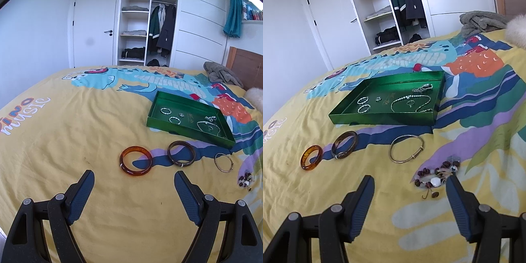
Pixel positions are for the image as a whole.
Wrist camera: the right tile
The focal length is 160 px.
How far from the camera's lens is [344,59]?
2.331 meters

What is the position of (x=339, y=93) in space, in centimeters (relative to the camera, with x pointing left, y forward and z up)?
(23.4, 62.1, 16.0)

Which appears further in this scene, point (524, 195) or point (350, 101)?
point (350, 101)

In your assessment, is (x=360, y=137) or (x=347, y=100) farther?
(x=347, y=100)

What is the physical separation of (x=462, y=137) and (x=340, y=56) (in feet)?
8.665

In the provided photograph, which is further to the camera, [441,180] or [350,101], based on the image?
[350,101]

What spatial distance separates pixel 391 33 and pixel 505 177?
1.836 meters

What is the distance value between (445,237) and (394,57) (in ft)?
2.838

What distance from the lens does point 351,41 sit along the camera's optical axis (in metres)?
2.093

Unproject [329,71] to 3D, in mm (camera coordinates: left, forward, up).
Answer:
(621, 1296, 556)

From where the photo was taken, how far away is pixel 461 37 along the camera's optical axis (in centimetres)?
76.4

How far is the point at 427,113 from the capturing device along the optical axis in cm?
29.9

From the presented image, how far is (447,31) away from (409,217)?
1.650 metres

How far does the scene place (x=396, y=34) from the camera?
154.0 cm

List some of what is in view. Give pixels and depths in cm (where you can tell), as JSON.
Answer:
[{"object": "thin metal bangle", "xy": [407, 149]}, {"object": "green tray", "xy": [352, 117], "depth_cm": 39.3}, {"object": "beaded bracelet", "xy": [436, 176]}]

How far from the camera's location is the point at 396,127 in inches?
13.61

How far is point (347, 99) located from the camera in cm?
49.5

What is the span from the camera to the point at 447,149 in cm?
24.8
